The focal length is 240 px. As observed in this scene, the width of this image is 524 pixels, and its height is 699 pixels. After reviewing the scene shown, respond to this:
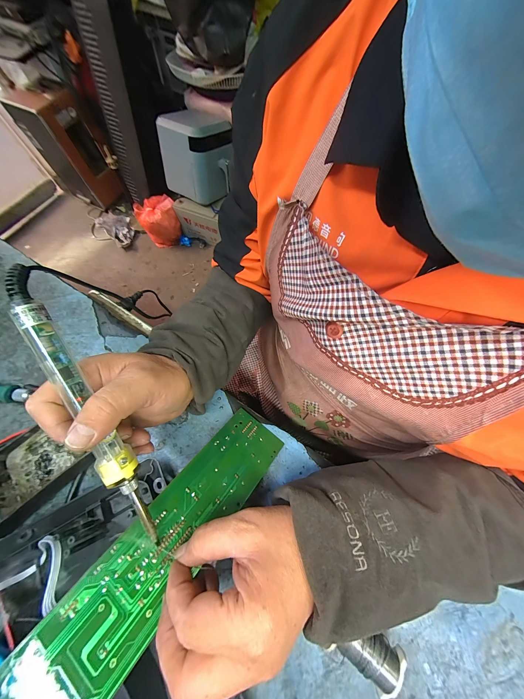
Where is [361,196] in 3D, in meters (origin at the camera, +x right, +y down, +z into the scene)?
(0.071, -0.109, 0.168)

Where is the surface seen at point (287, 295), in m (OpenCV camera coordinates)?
(0.028, -0.059, 0.259)

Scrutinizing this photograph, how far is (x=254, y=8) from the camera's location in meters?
1.090

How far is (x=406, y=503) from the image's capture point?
0.193 metres

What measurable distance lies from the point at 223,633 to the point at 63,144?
2.250 m

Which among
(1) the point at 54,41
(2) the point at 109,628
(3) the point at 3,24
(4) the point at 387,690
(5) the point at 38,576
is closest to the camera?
(2) the point at 109,628

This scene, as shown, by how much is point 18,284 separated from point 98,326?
0.207 m

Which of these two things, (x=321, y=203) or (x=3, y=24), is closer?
(x=321, y=203)

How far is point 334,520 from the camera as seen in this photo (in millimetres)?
177

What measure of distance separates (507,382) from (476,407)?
2.9cm

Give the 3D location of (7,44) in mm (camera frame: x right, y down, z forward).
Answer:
(-1466, -1751, 1361)

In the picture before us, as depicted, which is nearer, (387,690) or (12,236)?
(387,690)

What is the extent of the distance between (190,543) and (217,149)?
158.8cm

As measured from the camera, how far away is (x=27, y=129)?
4.538 feet

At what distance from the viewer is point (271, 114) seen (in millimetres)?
183

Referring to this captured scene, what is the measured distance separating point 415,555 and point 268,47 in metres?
0.386

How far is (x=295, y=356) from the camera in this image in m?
0.293

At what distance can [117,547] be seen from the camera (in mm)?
198

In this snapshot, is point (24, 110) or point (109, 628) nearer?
point (109, 628)

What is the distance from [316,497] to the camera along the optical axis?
19.2cm

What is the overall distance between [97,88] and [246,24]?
915 millimetres

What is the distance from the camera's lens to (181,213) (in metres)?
1.416

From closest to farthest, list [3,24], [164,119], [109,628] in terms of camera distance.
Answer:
[109,628] → [164,119] → [3,24]
